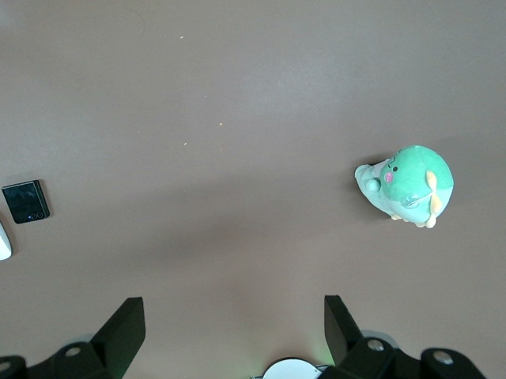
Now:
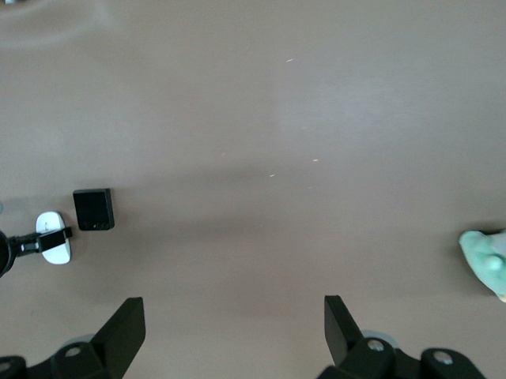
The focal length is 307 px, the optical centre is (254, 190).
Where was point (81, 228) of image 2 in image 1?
[16, 222]
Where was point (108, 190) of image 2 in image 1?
[37, 181]
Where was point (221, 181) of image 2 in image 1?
[141, 156]
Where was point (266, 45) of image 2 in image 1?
[158, 25]
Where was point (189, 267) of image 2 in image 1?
[127, 240]
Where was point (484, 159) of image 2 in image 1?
[361, 101]
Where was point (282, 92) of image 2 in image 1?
[180, 67]
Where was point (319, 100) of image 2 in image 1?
[214, 69]
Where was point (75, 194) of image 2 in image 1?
[4, 189]
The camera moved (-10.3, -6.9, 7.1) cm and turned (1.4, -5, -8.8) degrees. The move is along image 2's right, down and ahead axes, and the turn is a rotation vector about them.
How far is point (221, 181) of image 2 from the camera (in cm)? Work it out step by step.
In image 1: (141, 156)
Lens distortion: small
With the camera's turn undone = (141, 156) rotated by (-1.4, 5, 8.8) degrees = (176, 150)
Disparity in x = 176 − 221 = -45 px
Pixels from centre = 176 − 254 = -78 px
Depth = (focal length × move right − pixels from centre × move ahead) ÷ disparity = (307 × (-10.3) − (-78) × 7.1) ÷ (-45) = (-3162.1 − (-553.8)) ÷ (-45) = -2608.3 ÷ (-45) = 58.0 cm
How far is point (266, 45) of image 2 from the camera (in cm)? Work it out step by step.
In image 1: (158, 25)
Lens distortion: small
With the camera's turn undone = (158, 25) rotated by (-1.4, 5, 8.8) degrees = (212, 27)
Disparity in x = 212 − 266 = -54 px
Pixels from centre = 212 − 254 = -42 px
Depth = (focal length × move right − pixels from centre × move ahead) ÷ disparity = (307 × (-10.3) − (-42) × 7.1) ÷ (-54) = (-3162.1 − (-298.2)) ÷ (-54) = -2863.9 ÷ (-54) = 53.0 cm
